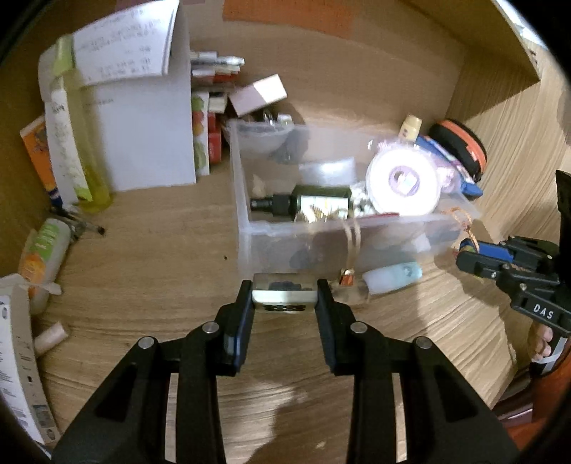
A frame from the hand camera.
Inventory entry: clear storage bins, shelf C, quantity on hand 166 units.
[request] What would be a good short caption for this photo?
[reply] Robot gripper at a cluttered desk
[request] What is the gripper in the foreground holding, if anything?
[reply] Nothing clearly visible
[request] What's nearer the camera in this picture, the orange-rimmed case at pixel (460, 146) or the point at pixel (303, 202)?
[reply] Pretty sure it's the point at pixel (303, 202).
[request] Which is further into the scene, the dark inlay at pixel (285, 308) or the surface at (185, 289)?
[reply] Farther: the surface at (185, 289)
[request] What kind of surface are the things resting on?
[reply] A wood-grain tabletop
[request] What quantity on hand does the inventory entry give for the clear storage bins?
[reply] 166 units
